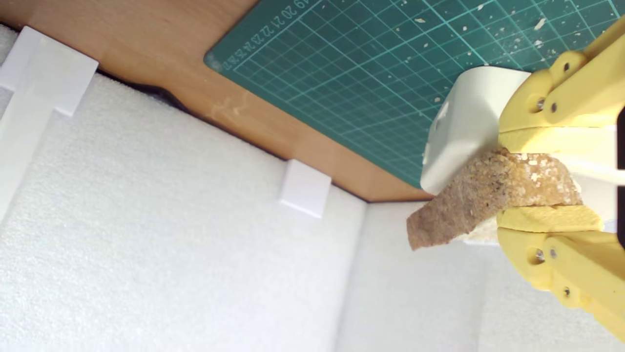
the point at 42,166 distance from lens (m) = 0.36
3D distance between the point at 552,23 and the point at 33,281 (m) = 0.46
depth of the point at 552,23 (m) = 0.19
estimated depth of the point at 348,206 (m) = 0.59
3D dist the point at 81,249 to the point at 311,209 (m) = 0.29
